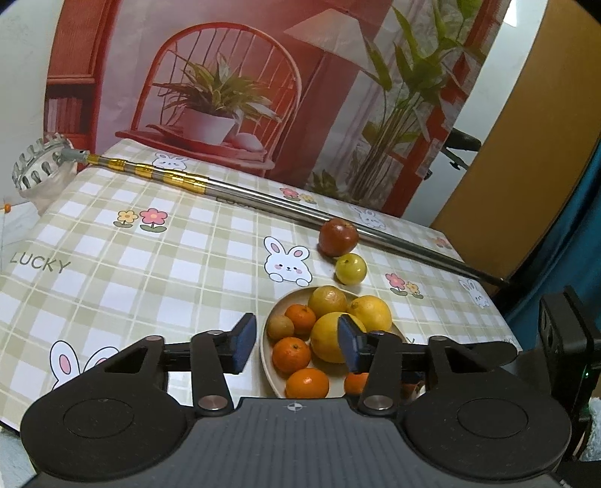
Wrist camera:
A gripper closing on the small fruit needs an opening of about 50 mm.
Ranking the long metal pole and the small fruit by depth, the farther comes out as the long metal pole.
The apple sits 432 mm from the camera.
